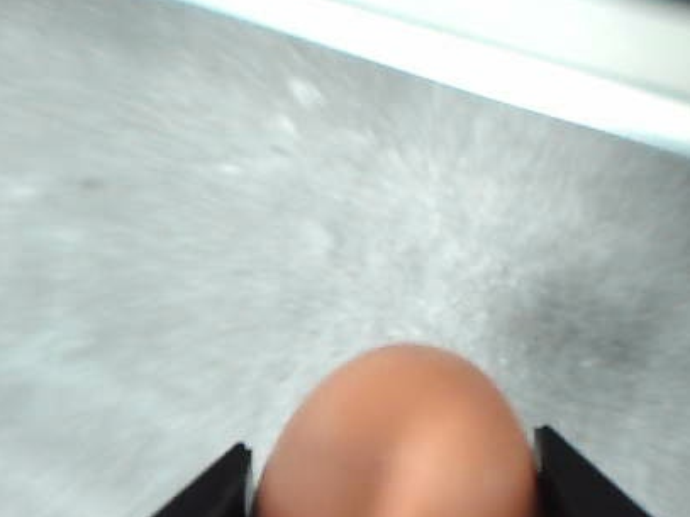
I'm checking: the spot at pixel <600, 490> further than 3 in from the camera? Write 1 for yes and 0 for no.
1
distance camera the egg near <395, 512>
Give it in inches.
3.5
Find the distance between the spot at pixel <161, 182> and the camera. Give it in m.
0.231
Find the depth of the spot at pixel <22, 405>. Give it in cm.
22.8
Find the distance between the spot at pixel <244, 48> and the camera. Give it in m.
0.232
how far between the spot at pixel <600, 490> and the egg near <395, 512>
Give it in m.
0.029
